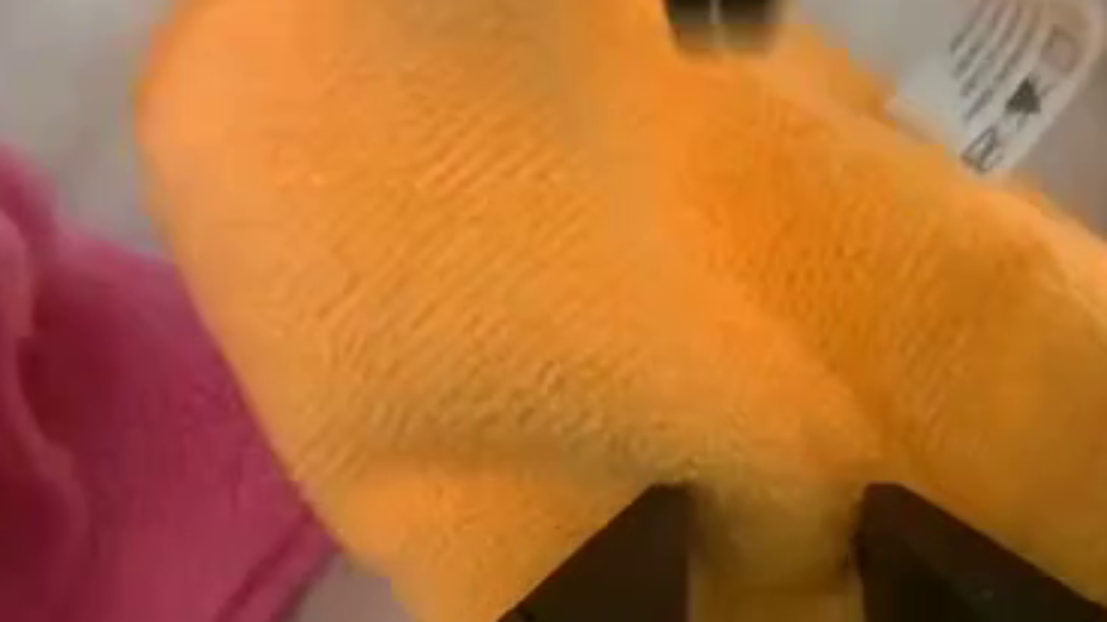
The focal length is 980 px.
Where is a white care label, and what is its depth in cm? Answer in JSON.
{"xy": [988, 91], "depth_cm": 16.0}
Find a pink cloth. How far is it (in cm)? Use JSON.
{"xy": [31, 542], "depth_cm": 13.2}
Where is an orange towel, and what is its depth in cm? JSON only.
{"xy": [588, 262], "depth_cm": 11.3}
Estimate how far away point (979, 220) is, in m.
0.11
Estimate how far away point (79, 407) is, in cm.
14.4
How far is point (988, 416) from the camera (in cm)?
10.8
